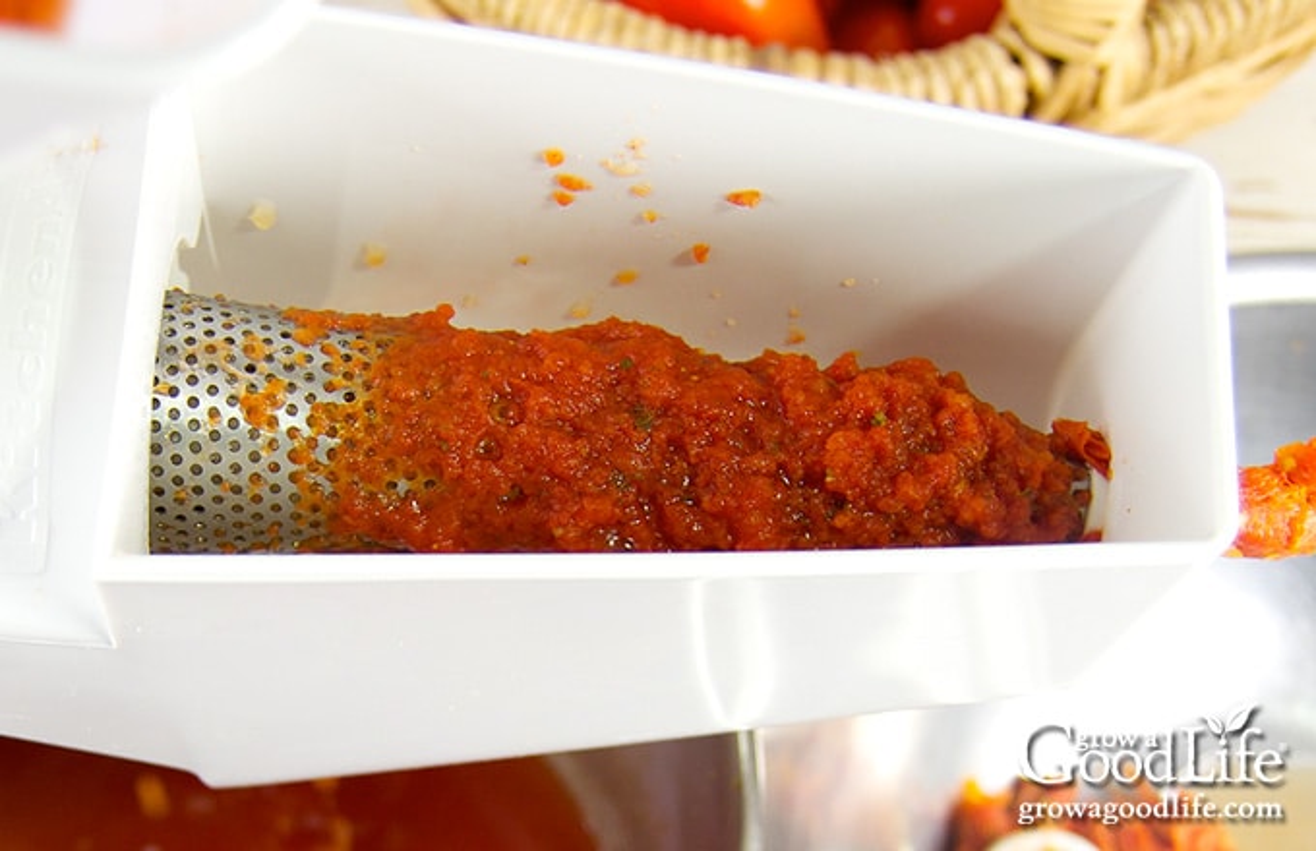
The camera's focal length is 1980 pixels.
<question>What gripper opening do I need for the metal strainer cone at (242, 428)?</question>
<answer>0.047 m</answer>
